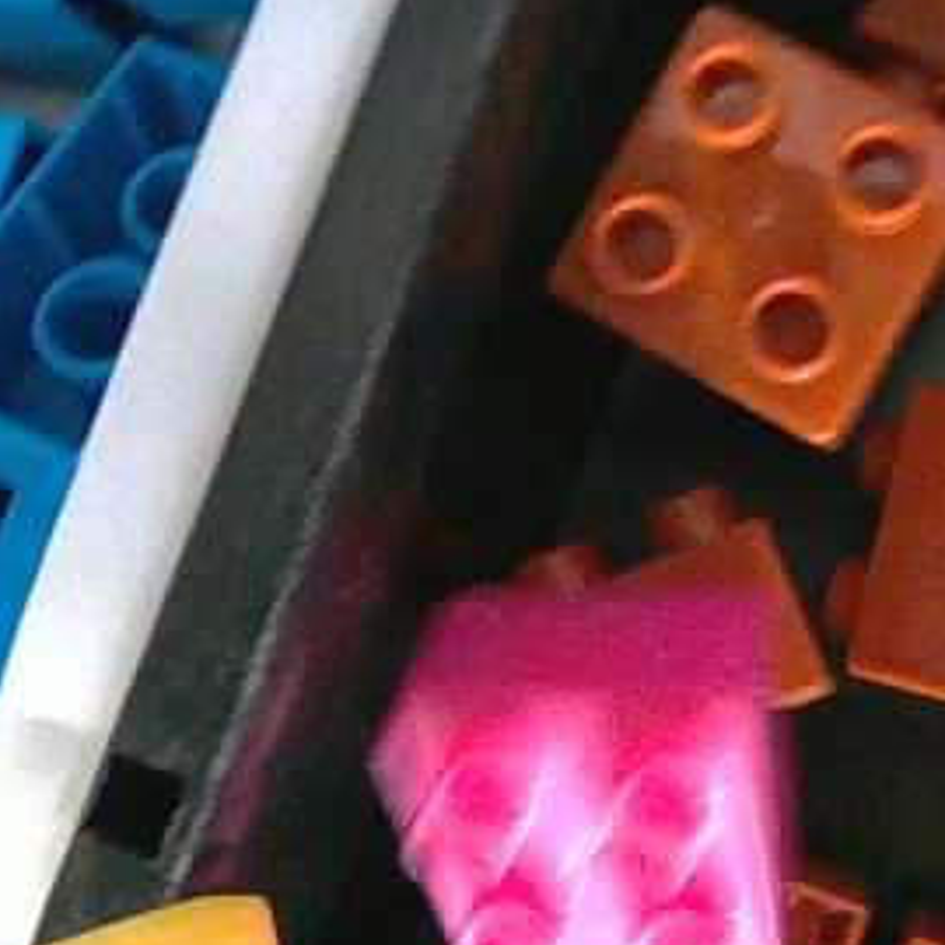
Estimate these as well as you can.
1. If a laser pointer held at the magenta brick at pixel <589, 785> put its dot on the orange bricks, in which direction across the image was it shining, left or right?
Right.
2. After a left-right flip of the picture, where would the magenta brick at pixel <589, 785> sit relative to the orange bricks: left or right?
Right.
